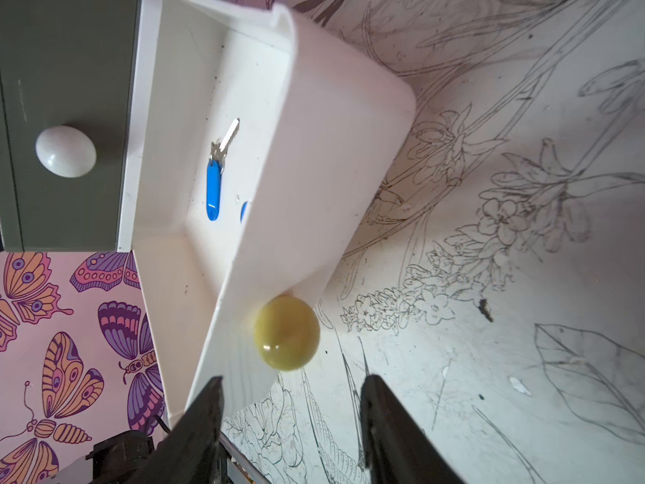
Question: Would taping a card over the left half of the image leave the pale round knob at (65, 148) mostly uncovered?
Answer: no

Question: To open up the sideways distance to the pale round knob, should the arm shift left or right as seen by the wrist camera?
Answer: right

